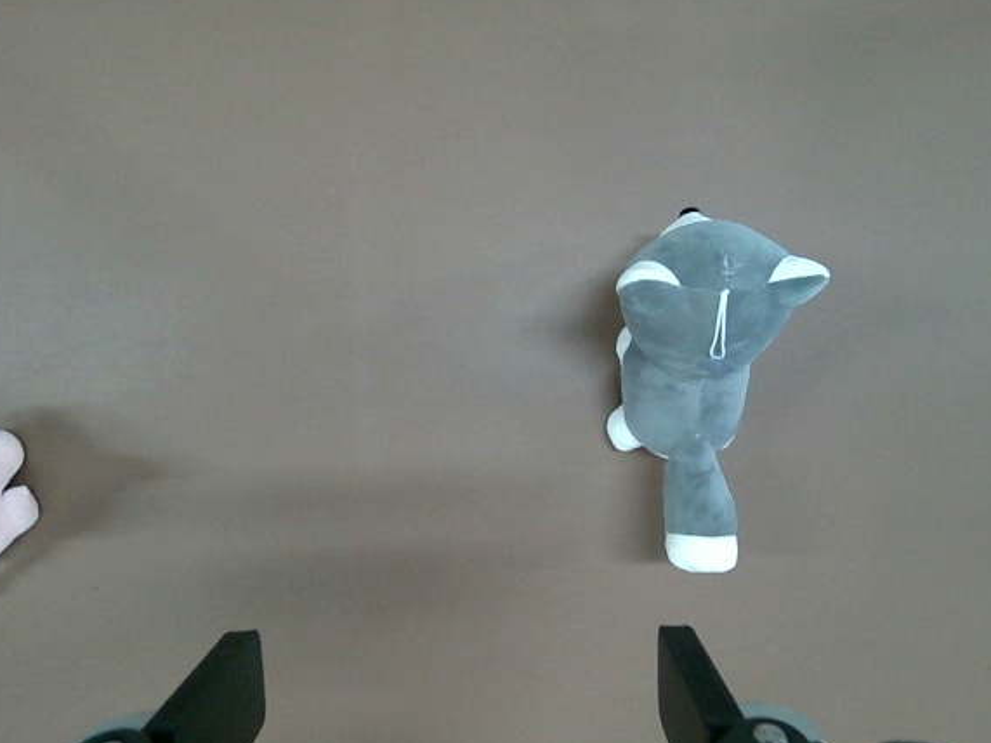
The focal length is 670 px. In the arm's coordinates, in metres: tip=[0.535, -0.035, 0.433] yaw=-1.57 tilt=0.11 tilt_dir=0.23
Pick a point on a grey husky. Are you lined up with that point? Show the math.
Grey husky: at (705, 372)
Where the gripper would land: (501, 455)
Error right in the picture: about 0.149 m
Error up in the picture: about 0.071 m
Picture right, in the arm's axes = (cos(yaw), sin(yaw)) = (cos(-1.57), sin(-1.57)) = (0.001, -1.000)
Picture up, in the arm's axes = (-sin(yaw), cos(yaw)) = (1.000, 0.001)
Move = error right * picture right + error up * picture up = 0.149 * (0.001, -1.000) + 0.071 * (1.000, 0.001) = (0.071, -0.149) m
Goal = tip + move = (0.535, -0.035) + (0.071, -0.149) = (0.606, -0.184) m
Distance to move = sqrt(0.071^2 + (-0.149)^2) = 0.165 m
Lined up (within 0.02 m)? 0.165 >= 0.02, so no
